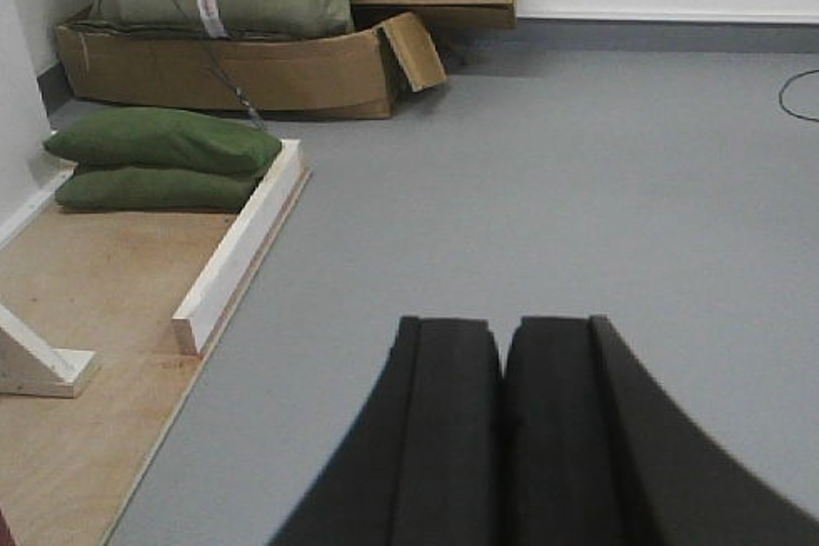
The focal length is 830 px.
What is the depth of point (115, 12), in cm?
208.3
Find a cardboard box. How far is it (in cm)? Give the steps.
Position in the image: (354, 75)
Edge pixels: (66, 74), (441, 64)
Size in the image = sqrt((441 - 66)^2 + (74 - 64)^2) = 375 px
Real size ≈ 101.9 cm
Distance from the camera = focal length * real size / size in the image = 830 * 101.9 / 375 = 225.5 cm
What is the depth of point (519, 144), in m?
2.151
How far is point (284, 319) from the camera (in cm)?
153.1
